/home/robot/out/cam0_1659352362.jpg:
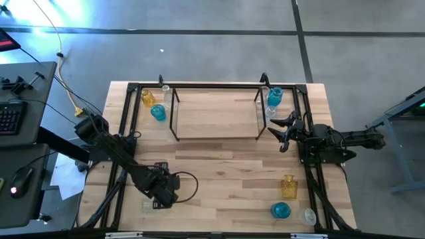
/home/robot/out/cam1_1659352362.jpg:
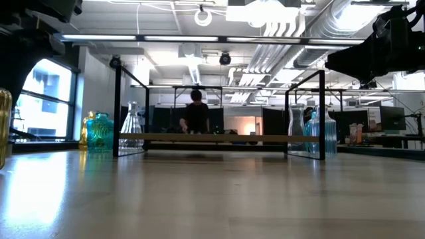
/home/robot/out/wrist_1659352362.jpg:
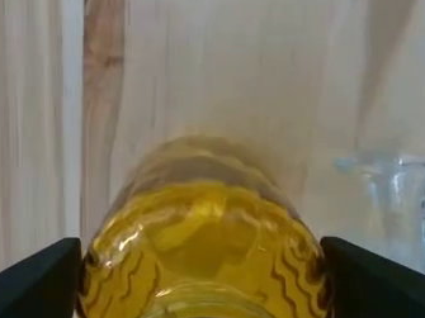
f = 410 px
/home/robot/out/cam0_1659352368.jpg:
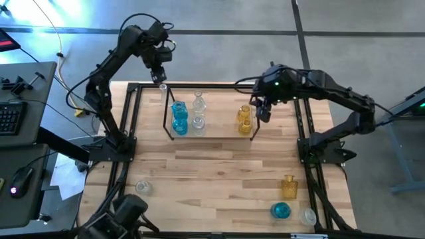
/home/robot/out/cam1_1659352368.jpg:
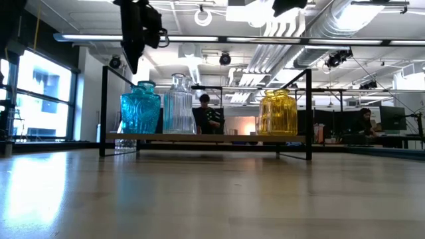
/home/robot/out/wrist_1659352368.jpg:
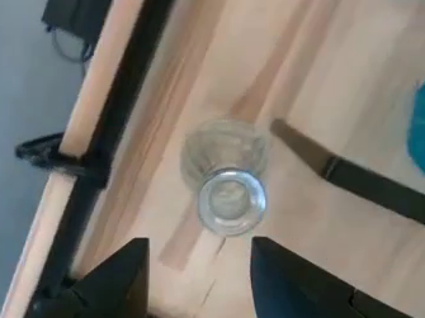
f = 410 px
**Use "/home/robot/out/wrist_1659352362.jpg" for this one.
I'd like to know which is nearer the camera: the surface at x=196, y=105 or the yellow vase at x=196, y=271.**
the yellow vase at x=196, y=271

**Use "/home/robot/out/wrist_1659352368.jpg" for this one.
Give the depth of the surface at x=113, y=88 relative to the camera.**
about 12.7 inches

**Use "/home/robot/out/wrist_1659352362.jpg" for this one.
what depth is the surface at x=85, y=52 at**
about 6.0 inches

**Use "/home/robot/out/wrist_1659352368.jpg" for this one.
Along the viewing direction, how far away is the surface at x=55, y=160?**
about 12.2 inches

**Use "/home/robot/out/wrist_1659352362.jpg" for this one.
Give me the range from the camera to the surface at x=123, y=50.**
about 6.0 inches

